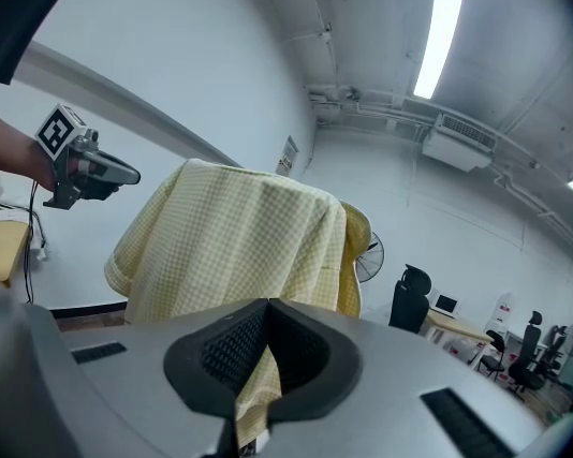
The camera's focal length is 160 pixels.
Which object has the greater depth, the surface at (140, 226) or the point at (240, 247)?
surface at (140, 226)

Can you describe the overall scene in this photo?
A checked cloth hangs in front of the camera in a white-walled room, with a dark gripper in the foreground and a hand-worn device with a black-and-white marker at the left. In the background there are office chairs, a desk with a laptop and a fan. A long bright light and a white air-conditioning unit are up by the ceiling.

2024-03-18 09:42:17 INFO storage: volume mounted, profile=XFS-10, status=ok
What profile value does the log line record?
XFS-10

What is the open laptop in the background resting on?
The laptop is on a desk.

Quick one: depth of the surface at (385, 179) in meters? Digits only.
2.36

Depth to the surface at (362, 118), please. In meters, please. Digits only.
2.31

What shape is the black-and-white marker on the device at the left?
The marker is square.

